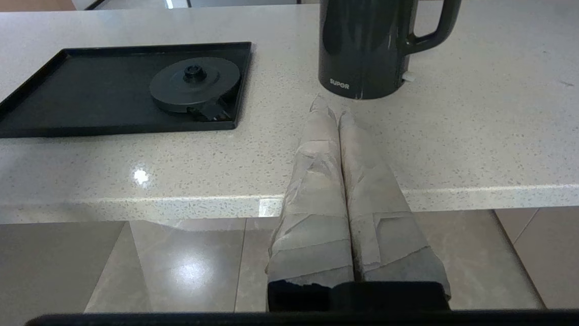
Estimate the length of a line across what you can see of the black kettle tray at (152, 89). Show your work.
Actual size ≈ 33.6 cm
Edge pixels: (10, 94), (244, 86)
Size in pixels = √((244 − 10)² + (94 − 86)²) = 234 px
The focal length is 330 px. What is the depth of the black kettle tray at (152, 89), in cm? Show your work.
Depth = focal length × actual size ÷ size in pixels = 330 × 33.6 ÷ 234 = 47.4 cm
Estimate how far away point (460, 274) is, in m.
1.175
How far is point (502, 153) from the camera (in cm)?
40.3
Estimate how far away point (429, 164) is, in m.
0.388
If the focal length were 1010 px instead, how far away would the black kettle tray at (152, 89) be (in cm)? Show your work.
Depth = focal length × actual size ÷ size in pixels = 1010 × 33.6 ÷ 234 = 145.0 cm
